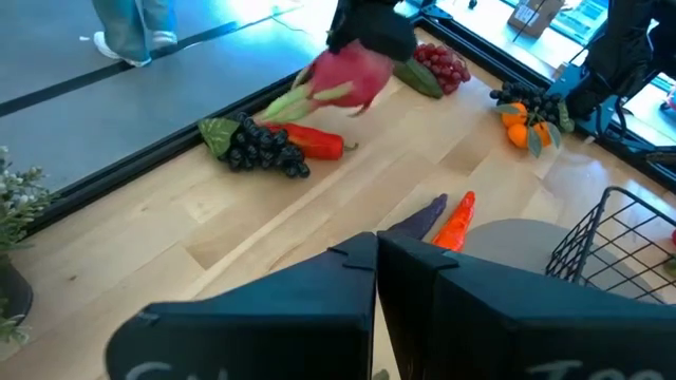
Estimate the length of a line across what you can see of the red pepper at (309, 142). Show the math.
True size ≈ 3.8 cm
Edge pixels: (306, 157), (313, 129)
Size in pixels = √((313 - 306)² + (157 - 129)²) = 29 px
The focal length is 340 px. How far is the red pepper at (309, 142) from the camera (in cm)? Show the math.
Distance from the camera = focal length · true size / size in pixels = 340 · 3.8 / 29 = 44.6 cm
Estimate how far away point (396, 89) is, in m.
0.596
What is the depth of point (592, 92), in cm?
60.2
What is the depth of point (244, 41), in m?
1.897
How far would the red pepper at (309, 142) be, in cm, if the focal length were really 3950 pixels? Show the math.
Distance from the camera = focal length · true size / size in pixels = 3950 · 3.8 / 29 = 517.6 cm
